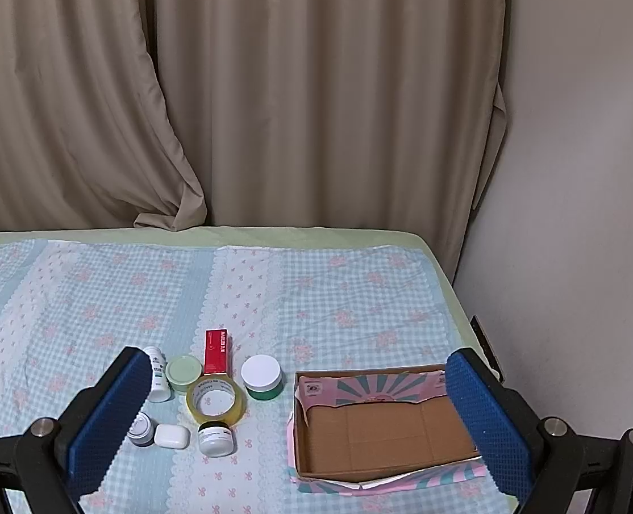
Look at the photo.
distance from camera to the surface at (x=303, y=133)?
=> Roughly 90.0 cm.
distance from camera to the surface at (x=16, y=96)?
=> Roughly 67.6 cm.
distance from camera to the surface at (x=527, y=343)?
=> Roughly 72.8 cm.
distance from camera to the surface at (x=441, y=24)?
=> Roughly 68.6 cm.
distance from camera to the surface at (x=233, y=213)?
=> Roughly 104.3 cm.
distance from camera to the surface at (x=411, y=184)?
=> Roughly 102.7 cm.
